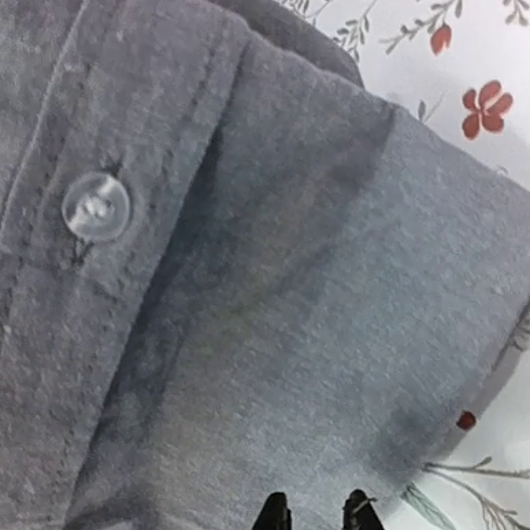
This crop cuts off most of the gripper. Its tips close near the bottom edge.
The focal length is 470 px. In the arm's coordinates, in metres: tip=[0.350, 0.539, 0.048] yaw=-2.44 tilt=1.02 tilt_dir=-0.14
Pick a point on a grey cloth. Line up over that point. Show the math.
Grey cloth: at (92, 406)
Spot straight below the gripper: (382, 490)
Offset right in the image ≈ -0.002 m
Offset up in the image ≈ 0.024 m
Image right, in the arm's axes = (cos(yaw), sin(yaw)) = (cos(-2.44), sin(-2.44)) = (-0.764, -0.645)
Image up, in the arm's axes = (-sin(yaw), cos(yaw)) = (0.645, -0.764)
Move = offset right × image right + offset up × image up = -0.002 × (-0.764, -0.645) + 0.024 × (0.645, -0.764) = (0.017, -0.017) m
Target = tip + move = (0.350, 0.539) + (0.017, -0.017) = (0.367, 0.522) m
Length of the move = √(0.017² + (-0.017)²) = 0.024 m
Lined up already (within 0.02 m)? 0.024 ≥ 0.02, so no
